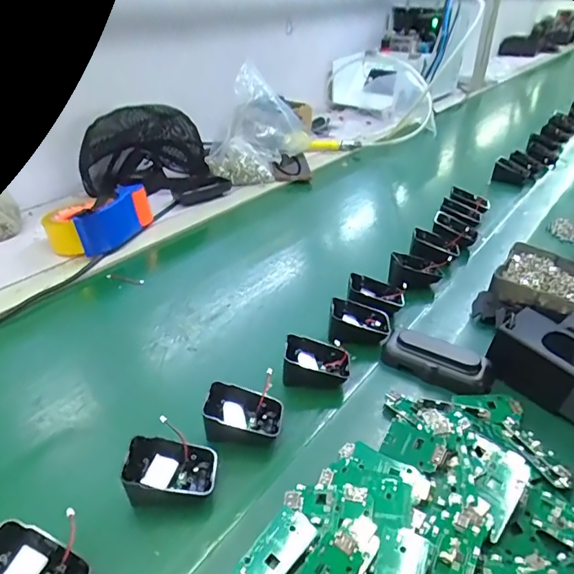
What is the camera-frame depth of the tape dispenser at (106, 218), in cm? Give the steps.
Edge pixels: (48, 241), (150, 204)
Actual size parallel to the image plane ≈ 16.5 cm
Apparent size = √((150 − 48)² + (241 − 204)²) = 109 px
Focal length ≈ 470 px
Distance from the camera = focal length × actual size ÷ apparent size = 470 × 16.5 ÷ 109 = 71.1 cm
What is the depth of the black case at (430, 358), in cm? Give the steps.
Edge pixels: (385, 343), (493, 382)
Actual size parallel to the image plane ≈ 11.8 cm
Apparent size = √((493 − 385)² + (382 − 343)²) = 115 px
Distance from the camera = focal length × actual size ÷ apparent size = 470 × 11.8 ÷ 115 = 48.2 cm
